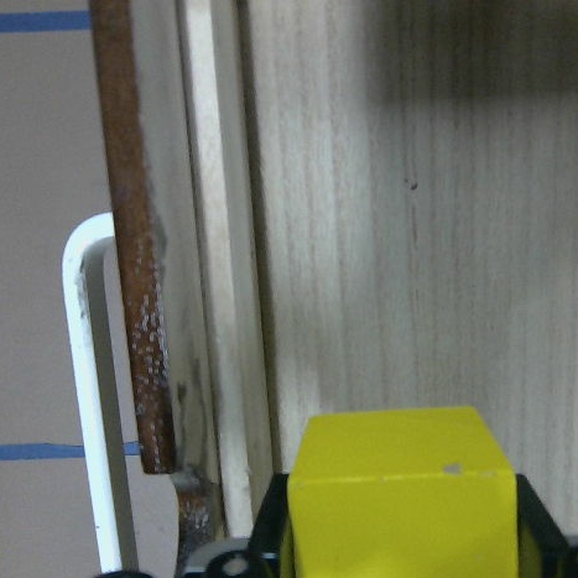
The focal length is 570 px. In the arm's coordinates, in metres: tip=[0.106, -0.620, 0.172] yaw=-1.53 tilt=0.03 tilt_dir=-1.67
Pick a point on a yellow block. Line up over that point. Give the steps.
Yellow block: pixel (402, 495)
Where the gripper would land: (396, 505)
Offset right in the picture ≈ -0.001 m
Offset up in the picture ≈ 0.017 m
Picture right, in the arm's axes = (cos(yaw), sin(yaw)) = (cos(-1.53), sin(-1.53)) = (0.041, -0.999)
Picture up, in the arm's axes = (-sin(yaw), cos(yaw)) = (0.999, 0.041)
Move = offset right × picture right + offset up × picture up = -0.001 × (0.041, -0.999) + 0.017 × (0.999, 0.041) = (0.017, 0.002) m
New position = tip + move = (0.106, -0.620) + (0.017, 0.002) = (0.123, -0.618) m
Length of the move = √(0.017² + 0.002²) = 0.017 m
Lined up already (within 0.02 m)? 0.017 < 0.02, so yes
